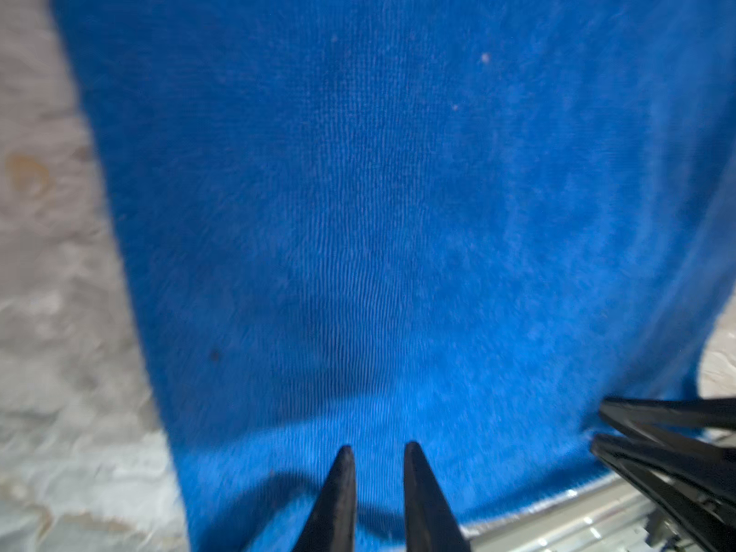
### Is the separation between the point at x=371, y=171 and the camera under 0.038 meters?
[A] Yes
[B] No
B

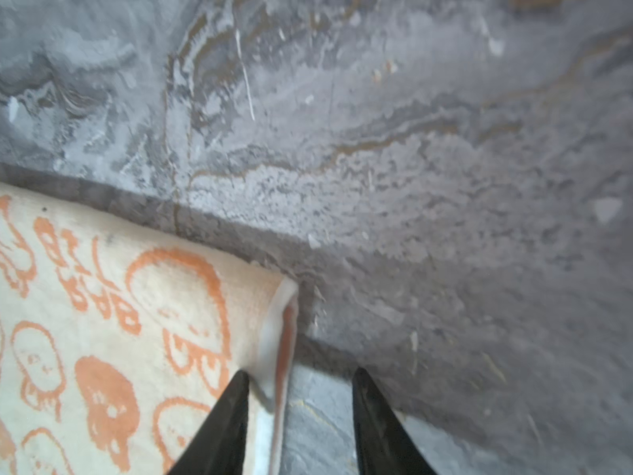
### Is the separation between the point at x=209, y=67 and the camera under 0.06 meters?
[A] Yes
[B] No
B

